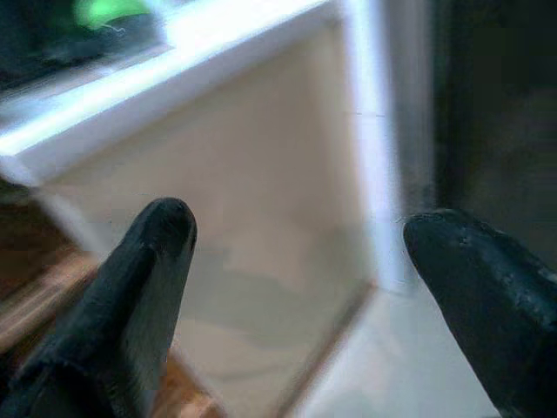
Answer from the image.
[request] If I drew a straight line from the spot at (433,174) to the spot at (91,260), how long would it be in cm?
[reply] 77.0 cm
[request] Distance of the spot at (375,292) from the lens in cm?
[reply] 100.3 cm
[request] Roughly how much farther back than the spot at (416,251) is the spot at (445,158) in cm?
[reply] 75.9 cm
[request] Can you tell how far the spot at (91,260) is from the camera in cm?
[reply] 42.8 cm
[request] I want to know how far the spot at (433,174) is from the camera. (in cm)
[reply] 87.5 cm
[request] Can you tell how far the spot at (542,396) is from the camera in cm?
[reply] 6.2 cm
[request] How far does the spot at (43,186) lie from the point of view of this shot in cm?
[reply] 33.8 cm
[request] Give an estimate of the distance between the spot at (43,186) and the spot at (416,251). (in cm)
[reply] 35.8 cm
